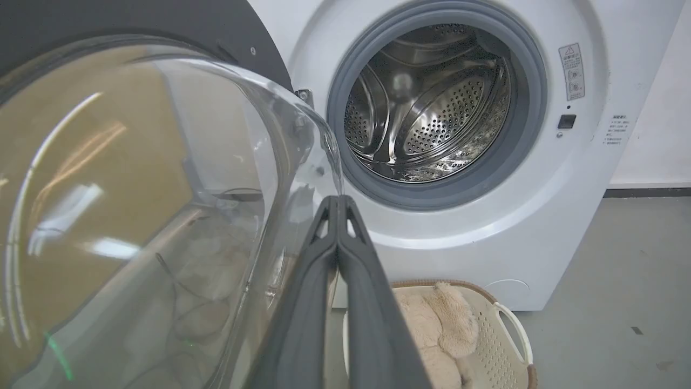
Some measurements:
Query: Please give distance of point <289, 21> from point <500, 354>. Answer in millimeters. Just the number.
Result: 641
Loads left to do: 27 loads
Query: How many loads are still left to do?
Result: 27 loads
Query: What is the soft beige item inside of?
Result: It is in a light-coloured basket with holes in its side.
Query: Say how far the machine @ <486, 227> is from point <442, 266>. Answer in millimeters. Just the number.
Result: 118
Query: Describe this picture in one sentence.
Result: A gripper points toward a white front-loading washing machine with its door open and its metal drum empty, while a basket holding beige fabric sits on the grey floor in front of it.
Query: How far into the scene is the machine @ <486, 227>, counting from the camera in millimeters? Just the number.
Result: 506
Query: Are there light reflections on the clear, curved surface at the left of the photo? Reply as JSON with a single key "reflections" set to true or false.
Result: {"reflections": true}
